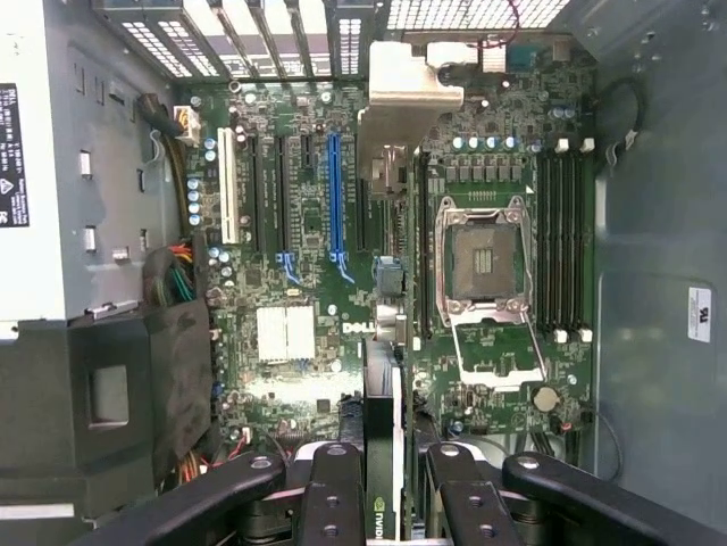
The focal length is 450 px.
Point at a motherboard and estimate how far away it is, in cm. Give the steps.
Pixel: (483, 236)
Edge pixels: (205, 261), (592, 234)
Apparent size = sqrt((592 - 205)**2 + (261 - 234)**2) = 388 px
Real size ~ 30.7 cm
Depth = focal length * real size / apparent size = 450 * 30.7 / 388 = 35.6 cm
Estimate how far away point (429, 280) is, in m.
0.356
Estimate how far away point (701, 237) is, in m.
0.245
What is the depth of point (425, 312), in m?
0.357
